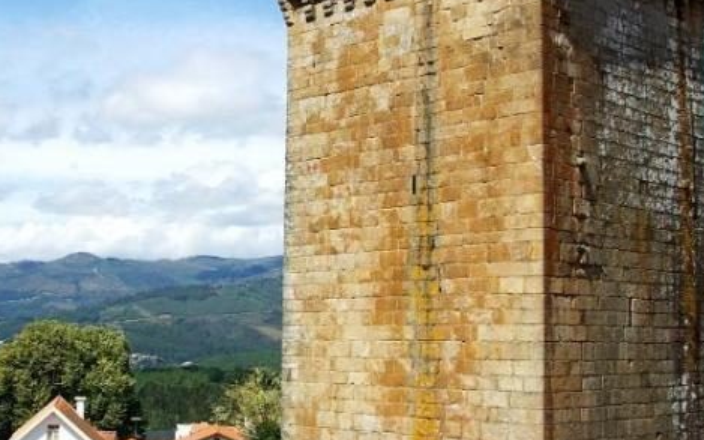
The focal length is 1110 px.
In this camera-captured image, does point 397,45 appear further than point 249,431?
No

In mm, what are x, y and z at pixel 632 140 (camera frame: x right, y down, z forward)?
(3398, -964, 13867)

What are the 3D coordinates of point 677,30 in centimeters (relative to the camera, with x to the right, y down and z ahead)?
(425, -247, 1502)

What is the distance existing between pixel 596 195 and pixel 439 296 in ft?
7.07

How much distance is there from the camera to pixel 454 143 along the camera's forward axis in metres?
13.1

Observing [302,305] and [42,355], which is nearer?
[302,305]

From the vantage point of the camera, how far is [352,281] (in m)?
13.9

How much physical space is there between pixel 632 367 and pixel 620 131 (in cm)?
283

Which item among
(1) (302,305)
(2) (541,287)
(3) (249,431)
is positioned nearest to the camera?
(2) (541,287)

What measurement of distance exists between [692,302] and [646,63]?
3.15 meters

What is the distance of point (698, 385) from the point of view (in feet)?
48.7

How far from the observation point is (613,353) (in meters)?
13.2

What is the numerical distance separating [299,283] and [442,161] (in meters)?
2.64

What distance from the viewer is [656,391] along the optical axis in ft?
45.9

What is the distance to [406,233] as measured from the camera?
13394 millimetres

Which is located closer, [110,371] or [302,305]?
[302,305]

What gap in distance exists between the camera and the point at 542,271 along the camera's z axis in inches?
480

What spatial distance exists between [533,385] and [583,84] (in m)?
3.55

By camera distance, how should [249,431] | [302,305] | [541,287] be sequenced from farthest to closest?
[249,431]
[302,305]
[541,287]

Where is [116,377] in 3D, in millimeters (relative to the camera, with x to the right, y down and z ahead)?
(-12567, 8422, 58144)

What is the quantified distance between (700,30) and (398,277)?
5639mm

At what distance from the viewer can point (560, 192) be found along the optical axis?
12.5m

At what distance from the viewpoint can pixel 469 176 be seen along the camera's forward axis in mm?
12868
